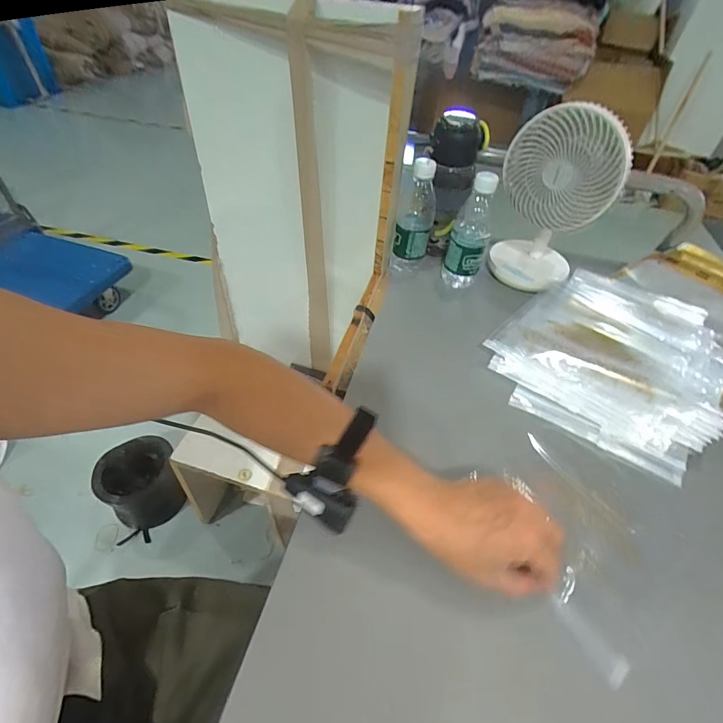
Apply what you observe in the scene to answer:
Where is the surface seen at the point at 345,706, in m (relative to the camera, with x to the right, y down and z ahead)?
(-0.014, 0.304, 0.351)

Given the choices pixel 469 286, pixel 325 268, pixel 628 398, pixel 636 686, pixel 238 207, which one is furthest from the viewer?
pixel 238 207

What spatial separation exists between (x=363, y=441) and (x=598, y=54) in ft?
9.086

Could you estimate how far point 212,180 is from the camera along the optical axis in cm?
90.5

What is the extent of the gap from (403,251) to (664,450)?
1.461ft

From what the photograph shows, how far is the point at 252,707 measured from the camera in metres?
0.340

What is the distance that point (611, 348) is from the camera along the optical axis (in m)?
0.525

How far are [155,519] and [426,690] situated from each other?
2.952ft

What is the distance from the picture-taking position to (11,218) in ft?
5.448

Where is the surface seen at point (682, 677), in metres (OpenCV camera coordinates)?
(0.273, 0.269, 0.339)

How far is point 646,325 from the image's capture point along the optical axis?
0.555 m

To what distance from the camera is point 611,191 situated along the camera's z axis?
529 mm

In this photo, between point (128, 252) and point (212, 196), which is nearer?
point (212, 196)

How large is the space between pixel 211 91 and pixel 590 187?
615 millimetres

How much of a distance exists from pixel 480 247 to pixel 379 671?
544 millimetres

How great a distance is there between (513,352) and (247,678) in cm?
45.8

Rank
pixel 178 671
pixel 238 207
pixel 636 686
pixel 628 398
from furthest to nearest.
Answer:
pixel 238 207, pixel 628 398, pixel 178 671, pixel 636 686

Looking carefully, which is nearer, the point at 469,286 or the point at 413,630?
the point at 413,630

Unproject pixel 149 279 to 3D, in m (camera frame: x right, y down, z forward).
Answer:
(-0.968, -0.372, 1.817)

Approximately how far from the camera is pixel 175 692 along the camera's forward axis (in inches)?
15.90

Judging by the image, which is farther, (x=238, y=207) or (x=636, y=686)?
(x=238, y=207)

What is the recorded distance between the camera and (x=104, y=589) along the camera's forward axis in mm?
471

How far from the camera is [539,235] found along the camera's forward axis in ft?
2.271
